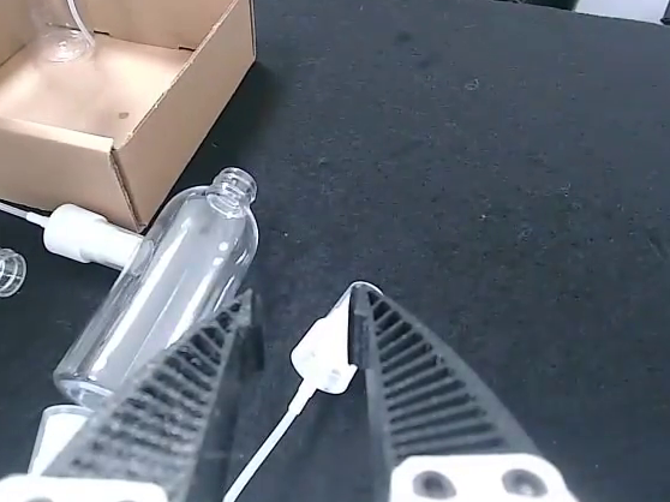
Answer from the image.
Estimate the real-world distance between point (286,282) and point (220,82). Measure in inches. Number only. 4.7
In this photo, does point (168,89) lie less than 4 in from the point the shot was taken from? no
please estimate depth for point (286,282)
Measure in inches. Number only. 8.8
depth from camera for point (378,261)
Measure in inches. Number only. 9.1
